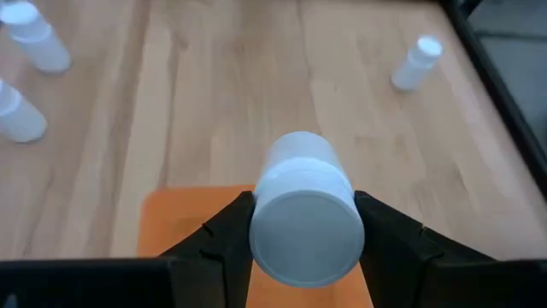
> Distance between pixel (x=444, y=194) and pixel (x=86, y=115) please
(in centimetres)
Approximately 45.7 cm.
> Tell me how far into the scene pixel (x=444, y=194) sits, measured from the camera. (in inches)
14.1 in.
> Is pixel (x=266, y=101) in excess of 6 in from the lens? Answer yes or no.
yes
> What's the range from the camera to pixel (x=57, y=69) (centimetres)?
It's 34.2 cm away.
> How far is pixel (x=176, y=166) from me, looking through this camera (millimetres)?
About 315 mm.
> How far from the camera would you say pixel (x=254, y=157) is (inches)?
Somewhere near 13.2 in.
